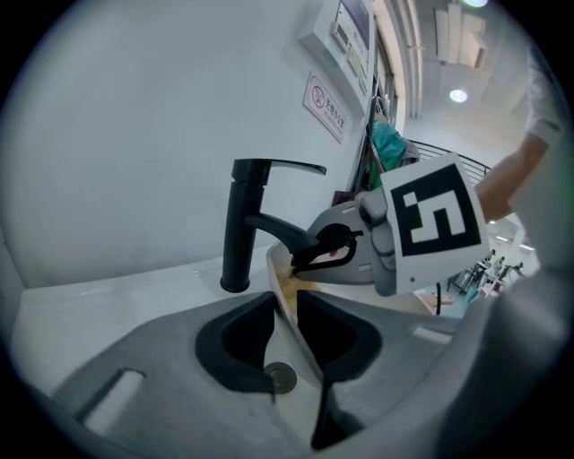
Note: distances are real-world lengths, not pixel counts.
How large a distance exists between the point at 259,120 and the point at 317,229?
0.229 m

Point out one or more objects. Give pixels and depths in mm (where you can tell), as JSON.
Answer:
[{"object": "sink drain", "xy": [280, 379]}, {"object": "faucet", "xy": [240, 225], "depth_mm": 144}]

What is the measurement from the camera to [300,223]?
17.25 inches

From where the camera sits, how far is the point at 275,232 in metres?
0.129

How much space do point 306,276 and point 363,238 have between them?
0.269ft

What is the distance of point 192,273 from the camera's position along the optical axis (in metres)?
0.182

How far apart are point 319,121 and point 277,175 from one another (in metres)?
0.223

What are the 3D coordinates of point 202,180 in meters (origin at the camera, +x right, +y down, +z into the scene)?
(-0.133, -0.074, 0.190)

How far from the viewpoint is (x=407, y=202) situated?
7.6 cm

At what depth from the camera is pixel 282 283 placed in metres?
0.164

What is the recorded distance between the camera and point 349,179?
1.829ft

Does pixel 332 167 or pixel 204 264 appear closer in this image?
pixel 204 264

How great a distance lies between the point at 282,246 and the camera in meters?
0.162

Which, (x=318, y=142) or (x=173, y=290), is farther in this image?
(x=318, y=142)

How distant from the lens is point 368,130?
472mm

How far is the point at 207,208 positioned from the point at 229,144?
0.374 ft

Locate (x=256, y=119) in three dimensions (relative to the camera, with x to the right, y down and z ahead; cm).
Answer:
(-5.6, -20.0, 21.0)

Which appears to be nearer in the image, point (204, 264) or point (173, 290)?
point (173, 290)
